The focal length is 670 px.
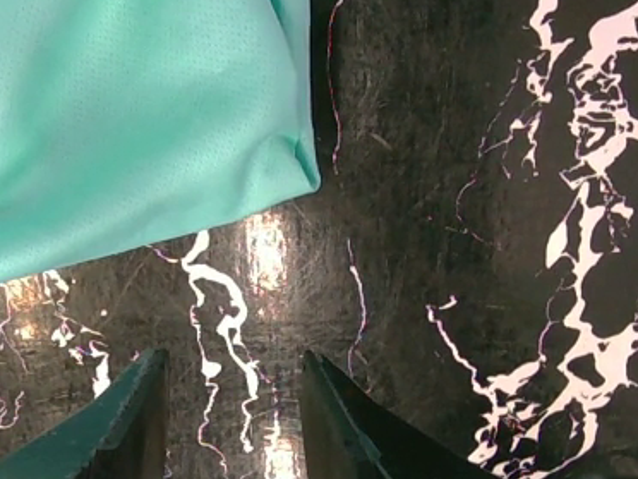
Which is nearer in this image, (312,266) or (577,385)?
(312,266)

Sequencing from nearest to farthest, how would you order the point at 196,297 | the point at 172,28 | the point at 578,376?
the point at 172,28 → the point at 196,297 → the point at 578,376

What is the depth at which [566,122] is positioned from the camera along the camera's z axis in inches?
8.64

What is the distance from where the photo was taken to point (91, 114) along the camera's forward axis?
177 mm

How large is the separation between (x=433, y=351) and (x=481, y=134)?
78 millimetres

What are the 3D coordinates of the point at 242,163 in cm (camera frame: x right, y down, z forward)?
(-2.2, -2.1, 18.7)

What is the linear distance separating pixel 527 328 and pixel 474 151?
0.070m

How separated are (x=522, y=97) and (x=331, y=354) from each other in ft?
0.344

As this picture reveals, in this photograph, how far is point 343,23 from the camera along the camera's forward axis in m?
0.199

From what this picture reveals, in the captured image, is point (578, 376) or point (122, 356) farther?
point (578, 376)

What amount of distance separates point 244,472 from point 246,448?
0.012 m

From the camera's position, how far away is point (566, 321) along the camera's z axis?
248mm

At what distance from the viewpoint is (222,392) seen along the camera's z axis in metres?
0.242

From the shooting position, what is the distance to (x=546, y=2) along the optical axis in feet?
0.672

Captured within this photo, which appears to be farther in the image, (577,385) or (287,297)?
(577,385)

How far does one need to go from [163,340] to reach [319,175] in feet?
0.263

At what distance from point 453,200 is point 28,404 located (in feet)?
0.546

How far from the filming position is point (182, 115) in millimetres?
179

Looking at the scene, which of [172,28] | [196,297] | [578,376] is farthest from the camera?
[578,376]

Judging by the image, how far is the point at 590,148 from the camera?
224 mm

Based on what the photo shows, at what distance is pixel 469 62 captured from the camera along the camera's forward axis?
8.20 inches

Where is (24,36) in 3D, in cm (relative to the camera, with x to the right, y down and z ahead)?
(-7.4, -5.1, 16.5)

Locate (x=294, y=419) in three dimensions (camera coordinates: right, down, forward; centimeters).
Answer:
(-1.0, 6.8, 25.0)
